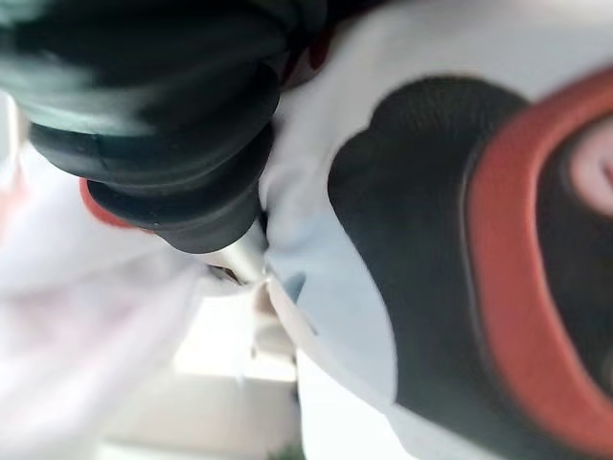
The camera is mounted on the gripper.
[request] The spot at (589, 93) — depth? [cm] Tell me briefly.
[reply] The spot at (589, 93) sits 6.1 centimetres from the camera.
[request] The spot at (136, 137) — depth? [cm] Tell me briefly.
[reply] The spot at (136, 137) sits 4.7 centimetres from the camera.
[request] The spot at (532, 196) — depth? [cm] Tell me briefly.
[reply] The spot at (532, 196) sits 6.5 centimetres from the camera.
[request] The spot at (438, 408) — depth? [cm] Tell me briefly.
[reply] The spot at (438, 408) sits 6.7 centimetres from the camera.
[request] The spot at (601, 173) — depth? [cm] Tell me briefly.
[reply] The spot at (601, 173) sits 6.1 centimetres from the camera.
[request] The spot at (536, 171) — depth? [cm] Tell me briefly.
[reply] The spot at (536, 171) sits 6.5 centimetres from the camera.
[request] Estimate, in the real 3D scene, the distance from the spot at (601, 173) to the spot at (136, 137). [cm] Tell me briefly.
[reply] The spot at (136, 137) lies at a distance from the spot at (601, 173) of about 8.9 centimetres.
